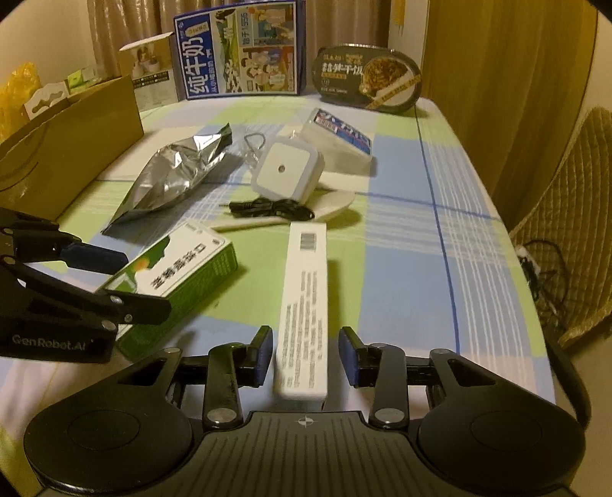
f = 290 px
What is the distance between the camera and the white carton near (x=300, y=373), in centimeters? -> The depth is 11.8 cm.
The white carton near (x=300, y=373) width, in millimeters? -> 23 mm, roughly.
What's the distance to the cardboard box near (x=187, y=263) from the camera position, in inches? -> Roughly 7.5 in from the viewpoint.
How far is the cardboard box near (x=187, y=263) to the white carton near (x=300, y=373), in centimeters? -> That's roughly 12.0 cm.
